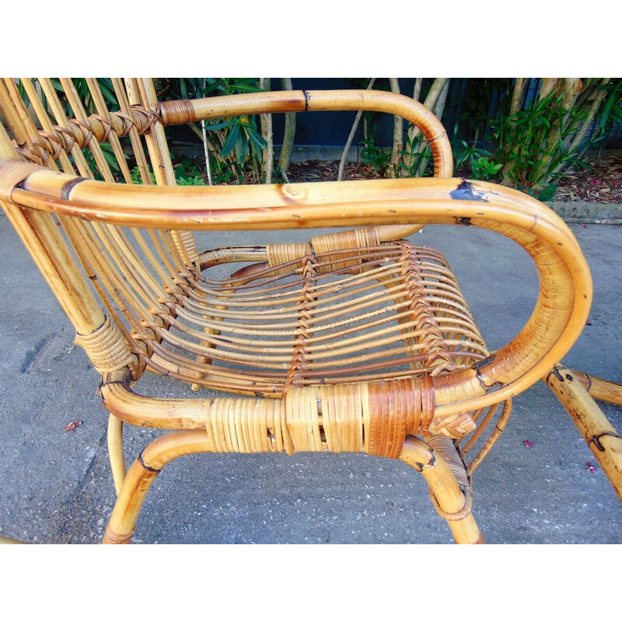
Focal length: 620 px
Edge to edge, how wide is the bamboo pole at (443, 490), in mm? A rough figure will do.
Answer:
30
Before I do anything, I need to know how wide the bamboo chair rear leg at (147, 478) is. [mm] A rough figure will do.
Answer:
31
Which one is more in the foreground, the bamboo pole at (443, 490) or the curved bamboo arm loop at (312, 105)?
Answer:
bamboo pole
